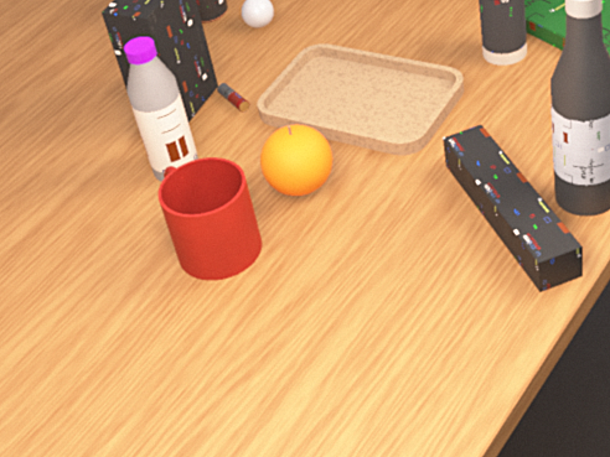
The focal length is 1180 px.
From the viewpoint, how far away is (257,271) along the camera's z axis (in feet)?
3.758

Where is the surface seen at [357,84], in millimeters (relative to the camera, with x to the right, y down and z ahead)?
(60, -163, 1336)

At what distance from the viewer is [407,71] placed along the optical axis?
4.387 ft

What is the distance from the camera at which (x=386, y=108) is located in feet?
4.251

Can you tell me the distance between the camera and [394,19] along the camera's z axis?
1.427m

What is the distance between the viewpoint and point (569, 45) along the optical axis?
1021mm

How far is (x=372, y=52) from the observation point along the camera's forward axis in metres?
1.355

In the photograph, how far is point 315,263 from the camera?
3.744 ft

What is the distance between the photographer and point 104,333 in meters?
1.118

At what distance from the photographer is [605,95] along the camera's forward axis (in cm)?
103.5
